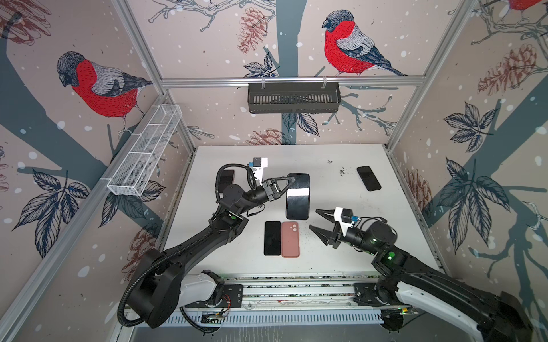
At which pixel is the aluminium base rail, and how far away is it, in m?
(300, 292), 0.760 m
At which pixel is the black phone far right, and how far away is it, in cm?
(369, 179), 108.9 cm
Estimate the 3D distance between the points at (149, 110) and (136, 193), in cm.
42.1
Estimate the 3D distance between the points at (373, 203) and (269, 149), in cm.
65.5
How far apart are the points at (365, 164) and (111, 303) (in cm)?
123.0
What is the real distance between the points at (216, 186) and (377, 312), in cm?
69.4
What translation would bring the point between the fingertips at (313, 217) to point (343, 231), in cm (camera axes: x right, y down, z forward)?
7.6, 2.1, -7.2
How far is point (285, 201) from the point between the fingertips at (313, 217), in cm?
10.9
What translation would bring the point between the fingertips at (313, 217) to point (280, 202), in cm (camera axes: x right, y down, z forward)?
-10.9, -5.3, -2.0
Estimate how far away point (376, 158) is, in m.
1.195
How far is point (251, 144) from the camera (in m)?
1.292
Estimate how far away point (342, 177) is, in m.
1.107
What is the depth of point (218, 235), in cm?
55.0
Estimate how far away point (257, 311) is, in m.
0.716
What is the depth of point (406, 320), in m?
0.698
